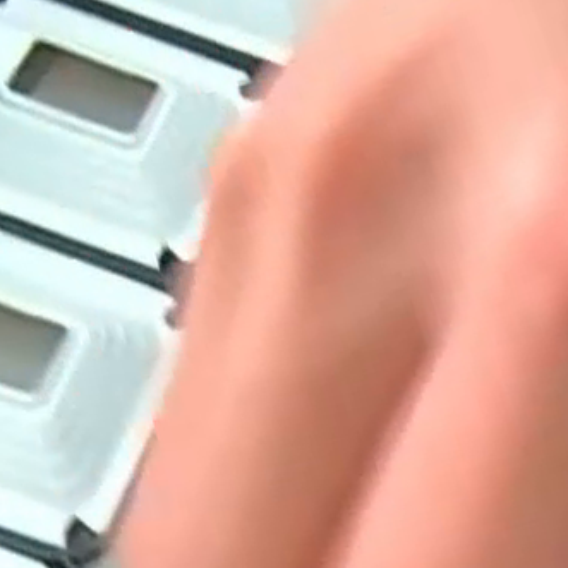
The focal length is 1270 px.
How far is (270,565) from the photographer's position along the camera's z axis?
114 mm

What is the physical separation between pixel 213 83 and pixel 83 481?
114mm

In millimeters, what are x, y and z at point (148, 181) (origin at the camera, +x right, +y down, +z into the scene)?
(-31, -23, 295)

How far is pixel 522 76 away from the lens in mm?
114

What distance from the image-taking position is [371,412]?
0.369 feet

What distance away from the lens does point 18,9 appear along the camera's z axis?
1.064 ft

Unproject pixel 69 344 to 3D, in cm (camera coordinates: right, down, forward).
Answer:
(-4.4, 1.3, 26.5)

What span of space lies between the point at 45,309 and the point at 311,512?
0.171 meters

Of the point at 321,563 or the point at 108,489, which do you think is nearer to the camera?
the point at 321,563

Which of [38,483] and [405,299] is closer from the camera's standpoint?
[405,299]

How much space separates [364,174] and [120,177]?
186mm

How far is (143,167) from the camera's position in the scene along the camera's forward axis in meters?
0.295

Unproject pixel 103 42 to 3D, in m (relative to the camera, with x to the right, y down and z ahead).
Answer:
(-0.044, -0.059, 0.323)

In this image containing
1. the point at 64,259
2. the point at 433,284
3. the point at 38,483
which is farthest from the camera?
the point at 64,259

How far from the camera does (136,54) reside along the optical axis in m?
0.324

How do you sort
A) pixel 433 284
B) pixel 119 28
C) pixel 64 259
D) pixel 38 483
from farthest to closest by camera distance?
1. pixel 119 28
2. pixel 64 259
3. pixel 38 483
4. pixel 433 284

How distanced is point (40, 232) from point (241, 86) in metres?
0.067

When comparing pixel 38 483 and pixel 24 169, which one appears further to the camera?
pixel 24 169

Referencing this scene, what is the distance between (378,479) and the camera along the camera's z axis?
111 millimetres

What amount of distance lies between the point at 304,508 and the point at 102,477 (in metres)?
0.152

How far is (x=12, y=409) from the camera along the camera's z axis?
257 mm

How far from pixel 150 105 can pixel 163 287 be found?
1.69 inches

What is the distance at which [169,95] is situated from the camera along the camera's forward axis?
306 millimetres
